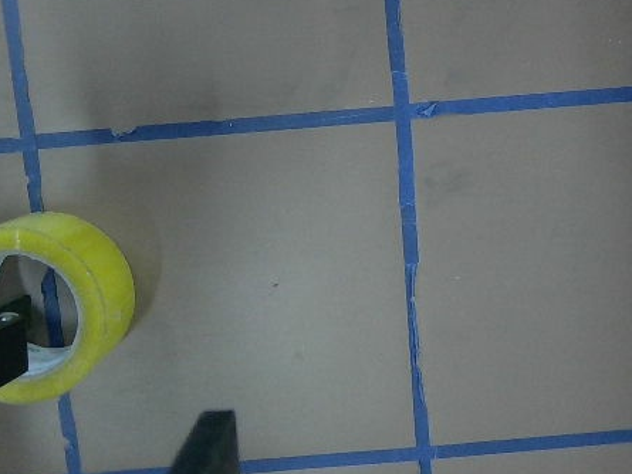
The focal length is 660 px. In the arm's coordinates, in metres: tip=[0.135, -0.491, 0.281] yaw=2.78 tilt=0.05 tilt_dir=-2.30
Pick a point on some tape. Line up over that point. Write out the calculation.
Tape: pixel (87, 260)
Where the gripper would land: (396, 241)
Error right in the image ≈ -0.189 m
Error up in the image ≈ 0.000 m
Image right, in the arm's axes = (cos(yaw), sin(yaw)) = (cos(2.78), sin(2.78)) = (-0.935, 0.354)
Image up, in the arm's axes = (-sin(yaw), cos(yaw)) = (-0.354, -0.935)
Move = error right × image right + error up × image up = -0.189 × (-0.935, 0.354) + 0.000 × (-0.354, -0.935) = (0.177, -0.067) m
New position = tip + move = (0.135, -0.491) + (0.177, -0.067) = (0.312, -0.558) m
Distance to move = √(0.177² + (-0.067)²) = 0.189 m
Lined up to begin with (within 0.02 m)? 0.189 ≥ 0.02, so no
